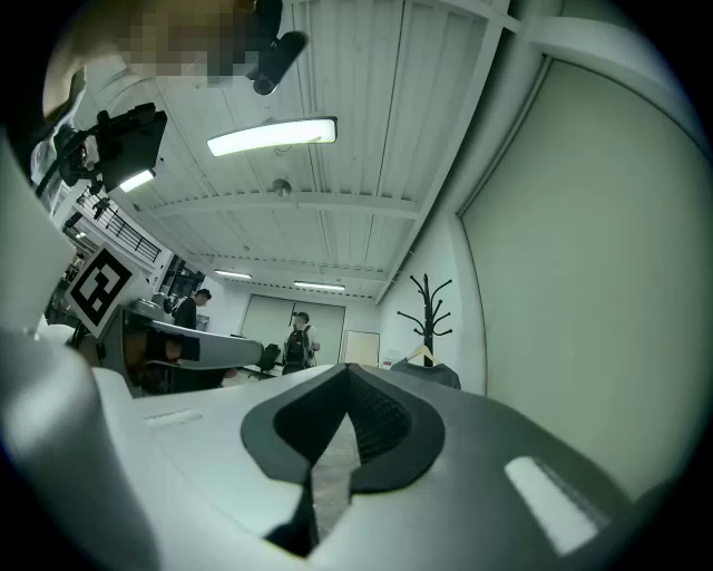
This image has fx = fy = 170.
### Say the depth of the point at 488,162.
The camera is 100.3 centimeters from the point at 488,162.

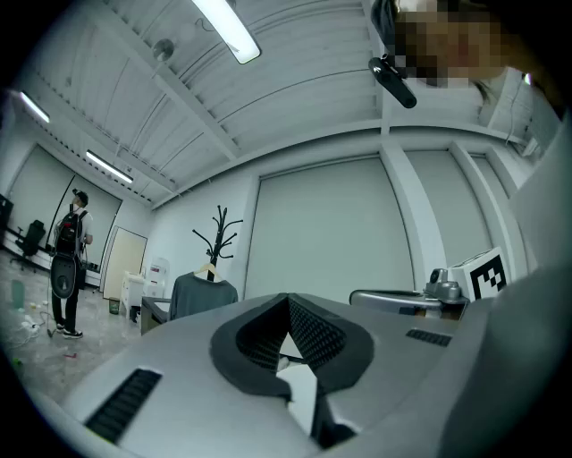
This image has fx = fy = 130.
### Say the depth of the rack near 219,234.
The camera is 102.4 centimeters from the rack near 219,234.

